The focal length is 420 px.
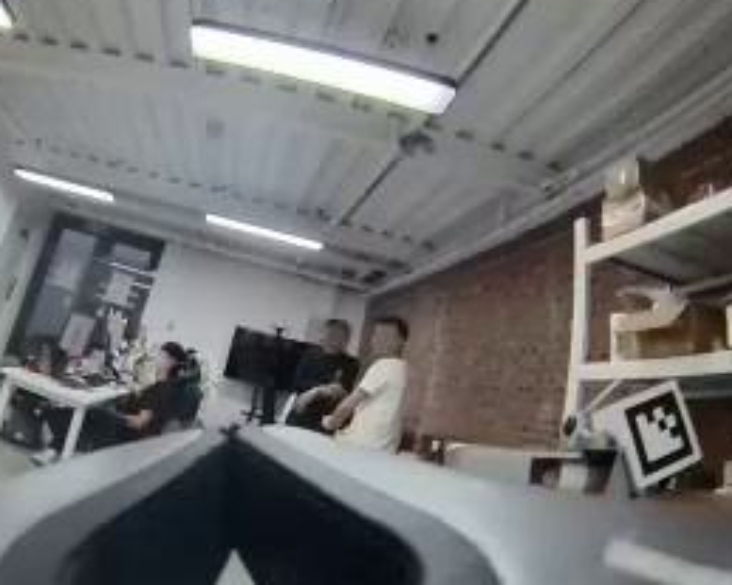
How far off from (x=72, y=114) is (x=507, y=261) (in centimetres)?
384.3

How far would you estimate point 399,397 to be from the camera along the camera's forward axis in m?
2.60

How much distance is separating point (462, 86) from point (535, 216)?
1.05 m

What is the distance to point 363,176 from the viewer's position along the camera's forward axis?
3.52m

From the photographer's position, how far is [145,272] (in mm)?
4441

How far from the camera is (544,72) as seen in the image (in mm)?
2142

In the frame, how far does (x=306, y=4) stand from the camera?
5.889ft

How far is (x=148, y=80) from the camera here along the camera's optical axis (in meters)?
2.17

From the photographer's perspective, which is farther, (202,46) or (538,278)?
(538,278)

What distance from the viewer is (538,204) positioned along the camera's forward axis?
3.00 m

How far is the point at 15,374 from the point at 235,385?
3155 millimetres

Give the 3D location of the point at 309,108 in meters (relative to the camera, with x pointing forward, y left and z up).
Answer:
(2.472, 0.302, 1.124)

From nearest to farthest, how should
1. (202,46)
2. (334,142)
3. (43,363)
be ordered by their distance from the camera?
(202,46) < (43,363) < (334,142)

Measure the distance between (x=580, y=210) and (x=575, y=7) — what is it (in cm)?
127.3

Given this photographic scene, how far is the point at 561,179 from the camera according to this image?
269.3cm

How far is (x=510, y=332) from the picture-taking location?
10.254ft

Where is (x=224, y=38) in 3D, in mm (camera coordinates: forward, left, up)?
(1539, 544, 1084)

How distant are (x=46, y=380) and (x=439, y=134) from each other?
9.782ft

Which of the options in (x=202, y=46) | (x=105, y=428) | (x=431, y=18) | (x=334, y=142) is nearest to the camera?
(x=202, y=46)

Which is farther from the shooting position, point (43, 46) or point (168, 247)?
point (168, 247)

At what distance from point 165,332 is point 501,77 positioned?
4.13 m

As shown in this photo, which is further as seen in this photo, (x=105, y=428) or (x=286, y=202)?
(x=286, y=202)

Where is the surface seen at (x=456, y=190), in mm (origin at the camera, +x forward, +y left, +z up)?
(3550, -757, 807)
